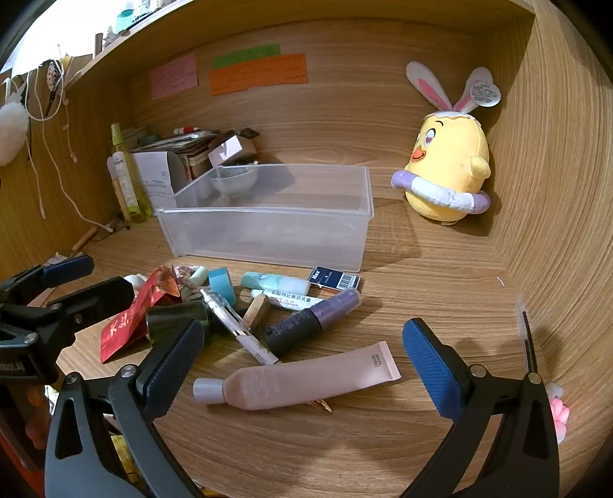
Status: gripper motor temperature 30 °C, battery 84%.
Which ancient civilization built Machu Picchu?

the Inca

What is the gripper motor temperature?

30 °C

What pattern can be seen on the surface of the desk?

wood grain

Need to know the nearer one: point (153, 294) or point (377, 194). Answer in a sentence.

Of point (377, 194) and point (153, 294), the one nearer the lens is point (153, 294).

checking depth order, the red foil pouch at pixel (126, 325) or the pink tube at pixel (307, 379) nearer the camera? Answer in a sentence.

When the red foil pouch at pixel (126, 325) and the pink tube at pixel (307, 379) are compared by distance to the camera, the closer is the pink tube.

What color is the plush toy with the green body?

Yellow

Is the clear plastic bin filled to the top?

No, it is mostly empty.

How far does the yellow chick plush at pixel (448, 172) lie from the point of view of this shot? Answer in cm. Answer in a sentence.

From where the picture was taken, the yellow chick plush at pixel (448, 172) is about 25.6 cm away.

